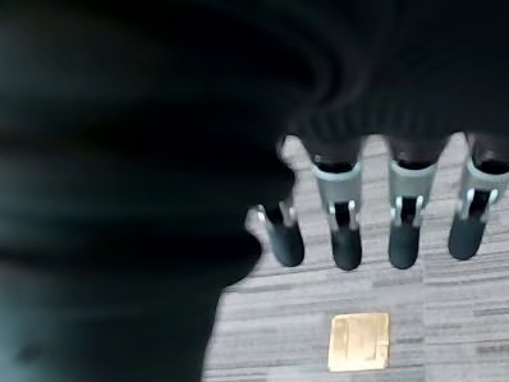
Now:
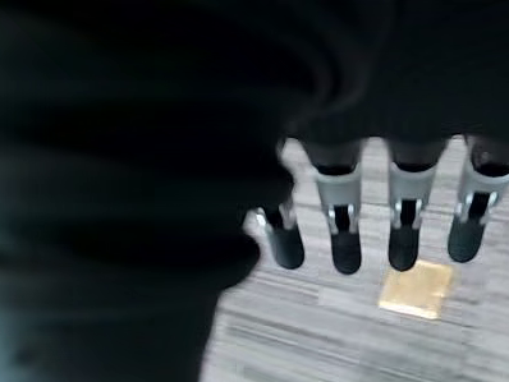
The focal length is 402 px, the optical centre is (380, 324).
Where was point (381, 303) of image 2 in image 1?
[331, 367]
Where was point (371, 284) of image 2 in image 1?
[317, 350]
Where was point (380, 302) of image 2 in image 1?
[330, 366]
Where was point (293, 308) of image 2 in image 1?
out of view
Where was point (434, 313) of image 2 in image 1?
[383, 362]
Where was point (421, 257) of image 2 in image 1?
[355, 311]
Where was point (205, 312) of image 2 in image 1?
on the gripper
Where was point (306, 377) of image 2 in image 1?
out of view
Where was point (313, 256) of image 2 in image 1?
[250, 339]
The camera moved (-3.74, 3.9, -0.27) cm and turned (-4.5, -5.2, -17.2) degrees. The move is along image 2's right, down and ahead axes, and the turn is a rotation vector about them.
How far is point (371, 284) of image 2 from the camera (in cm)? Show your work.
Match in image 1: (317, 350)
Lens distortion: small
Without the rotation = (317, 350) rotated by (4.5, 5.2, 17.2) degrees = (353, 305)
Parallax in y = 305 - 284 = 21 px
Pixels from centre = 305 - 324 = -19 px
Depth = (focal length * move down - pixels from centre * move ahead) / parallax = (402 * 3.9 - (-19) * (-0.27)) / 21 = (1567.8 - 5.13) / 21 = 1562.67 / 21 = 74.4 cm
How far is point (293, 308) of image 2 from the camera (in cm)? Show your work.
Match in image 1: out of view, so can't triangulate
Depth by eye ~ 77.5 cm
